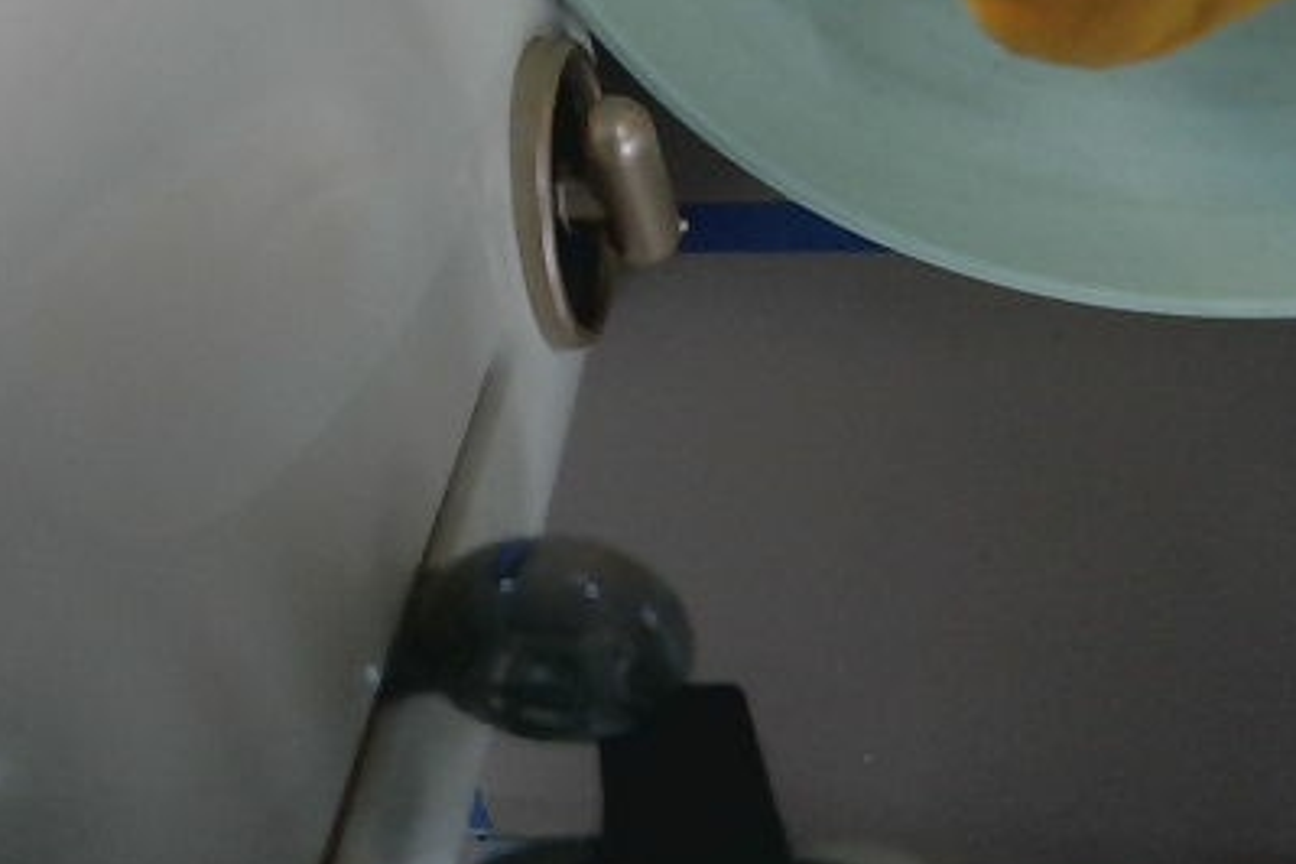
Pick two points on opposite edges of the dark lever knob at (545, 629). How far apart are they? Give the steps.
Actual size ≈ 2.0 cm
Endpoints: (521, 738), (567, 536)
Size in pixels = √((567 − 521)² + (738 − 536)²) = 207 px
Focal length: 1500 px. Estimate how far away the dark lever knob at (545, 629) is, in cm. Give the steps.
Depth = focal length × actual size ÷ size in pixels = 1500 × 2.0 ÷ 207 = 14.5 cm
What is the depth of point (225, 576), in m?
0.118
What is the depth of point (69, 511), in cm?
10.8
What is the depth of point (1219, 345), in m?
0.238
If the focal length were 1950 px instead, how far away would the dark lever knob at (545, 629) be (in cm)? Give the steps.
Depth = focal length × actual size ÷ size in pixels = 1950 × 2.0 ÷ 207 = 18.8 cm
